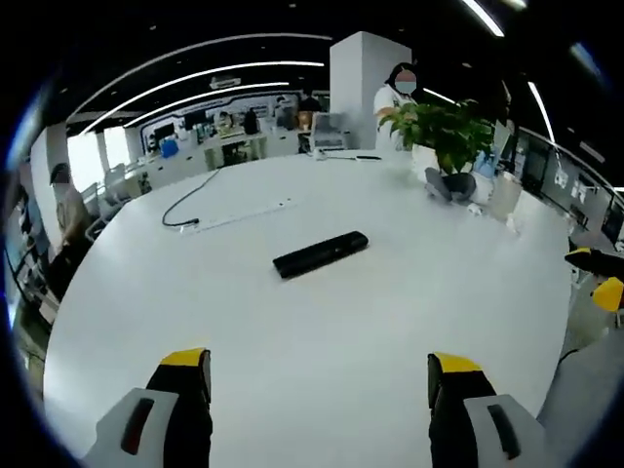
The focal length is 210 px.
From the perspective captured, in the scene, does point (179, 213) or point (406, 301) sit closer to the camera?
point (406, 301)

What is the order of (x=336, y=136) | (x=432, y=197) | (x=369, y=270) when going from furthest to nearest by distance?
(x=336, y=136) > (x=432, y=197) > (x=369, y=270)

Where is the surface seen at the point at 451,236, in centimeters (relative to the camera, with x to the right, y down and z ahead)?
(25.8, -2.9, 35.3)

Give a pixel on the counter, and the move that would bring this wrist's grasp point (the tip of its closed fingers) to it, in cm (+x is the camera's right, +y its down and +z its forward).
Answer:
(322,390), offset (0.2, 7.6, 3.2)

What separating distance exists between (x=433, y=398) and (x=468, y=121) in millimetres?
672

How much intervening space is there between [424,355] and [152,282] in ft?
1.33

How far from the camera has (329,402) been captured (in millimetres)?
147

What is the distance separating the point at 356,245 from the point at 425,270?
0.11 meters

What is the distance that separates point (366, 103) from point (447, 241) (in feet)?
8.66

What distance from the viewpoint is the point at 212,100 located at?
3.03 m

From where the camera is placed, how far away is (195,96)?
2.81m

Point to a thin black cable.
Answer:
(195,221)

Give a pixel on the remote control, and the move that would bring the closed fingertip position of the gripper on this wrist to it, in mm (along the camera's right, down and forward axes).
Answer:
(321, 253), offset (1, -46, 173)

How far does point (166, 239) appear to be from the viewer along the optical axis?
358 millimetres

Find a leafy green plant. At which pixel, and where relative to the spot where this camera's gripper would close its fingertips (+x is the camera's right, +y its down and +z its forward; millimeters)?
(441, 132), offset (343, -391, 324)

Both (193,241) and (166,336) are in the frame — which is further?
(193,241)

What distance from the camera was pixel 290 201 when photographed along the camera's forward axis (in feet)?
1.54

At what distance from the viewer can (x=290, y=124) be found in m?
2.56

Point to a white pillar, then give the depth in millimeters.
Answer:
(363, 88), 2030 millimeters

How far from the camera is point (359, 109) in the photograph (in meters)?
2.25

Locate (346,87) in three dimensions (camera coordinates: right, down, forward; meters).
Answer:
(0.345, -2.364, 2.277)

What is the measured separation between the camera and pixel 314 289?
0.844 feet
